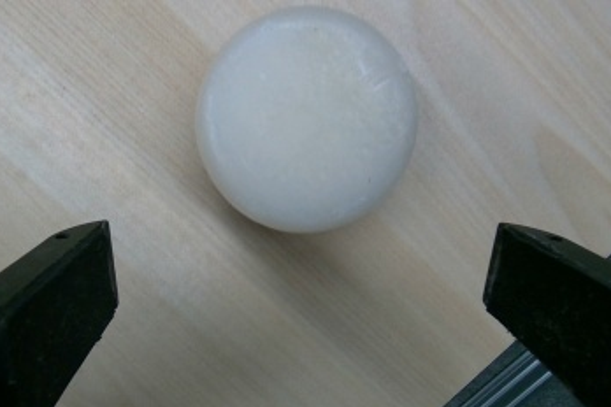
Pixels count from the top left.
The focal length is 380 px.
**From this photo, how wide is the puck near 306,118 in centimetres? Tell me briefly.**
Around 6.0 centimetres, I'd say.

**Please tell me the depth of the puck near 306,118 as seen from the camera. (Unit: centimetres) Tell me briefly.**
Looks like 10.4 centimetres.

